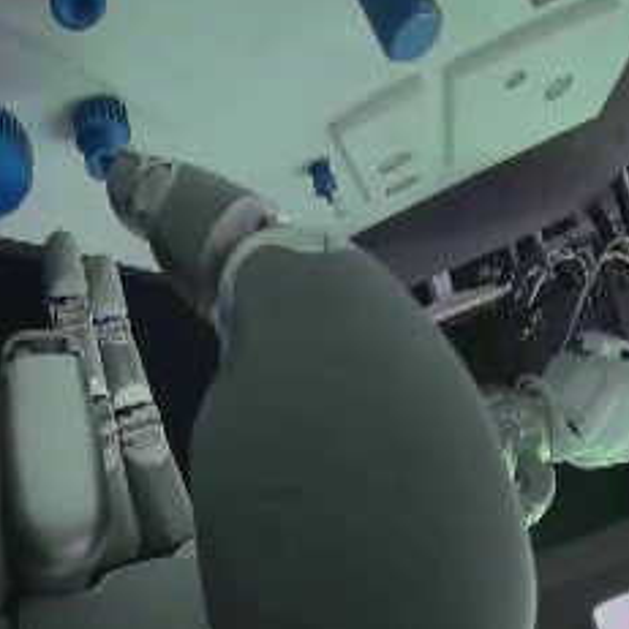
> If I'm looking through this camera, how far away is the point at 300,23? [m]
0.113
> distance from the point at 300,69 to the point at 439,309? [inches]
65.1
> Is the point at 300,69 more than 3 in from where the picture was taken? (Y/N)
Y
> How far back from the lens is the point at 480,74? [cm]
17.6
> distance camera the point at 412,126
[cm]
20.1
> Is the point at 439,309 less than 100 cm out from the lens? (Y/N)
N
